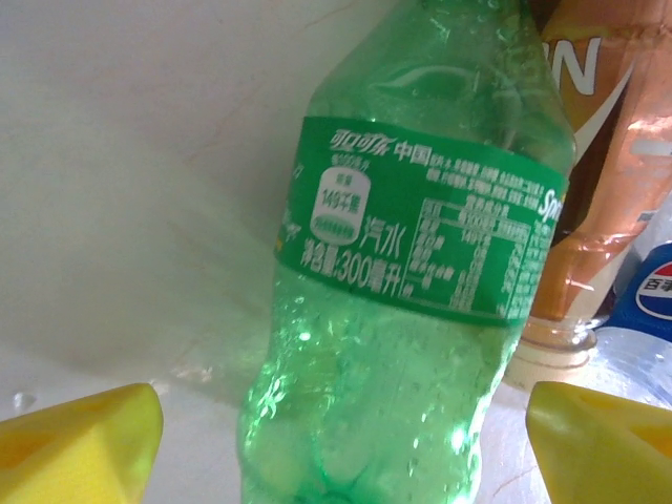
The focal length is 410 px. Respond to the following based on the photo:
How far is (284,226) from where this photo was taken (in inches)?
3.49

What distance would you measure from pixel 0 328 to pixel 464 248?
115 millimetres

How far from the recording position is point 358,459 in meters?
0.082

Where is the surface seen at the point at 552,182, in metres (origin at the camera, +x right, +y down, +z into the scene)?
(0.041, -0.013, 0.078)

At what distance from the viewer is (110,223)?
0.108 metres

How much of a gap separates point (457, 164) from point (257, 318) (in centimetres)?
7.9

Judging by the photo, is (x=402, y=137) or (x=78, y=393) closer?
(x=402, y=137)

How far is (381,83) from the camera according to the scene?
3.04 inches

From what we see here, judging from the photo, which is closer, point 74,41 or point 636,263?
point 74,41

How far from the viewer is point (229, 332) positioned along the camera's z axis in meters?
0.124

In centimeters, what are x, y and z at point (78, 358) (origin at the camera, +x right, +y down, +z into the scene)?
(-7.1, 2.9, 11.2)

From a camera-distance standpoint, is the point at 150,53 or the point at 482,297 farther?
the point at 150,53

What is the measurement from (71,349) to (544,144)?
12.5 cm

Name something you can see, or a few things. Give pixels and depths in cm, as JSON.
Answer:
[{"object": "green Sprite bottle", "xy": [420, 264], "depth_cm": 7.2}]

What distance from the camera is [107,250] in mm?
109

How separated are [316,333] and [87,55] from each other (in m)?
0.087

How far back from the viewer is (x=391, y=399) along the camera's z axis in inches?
3.16

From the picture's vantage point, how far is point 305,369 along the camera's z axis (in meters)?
0.083
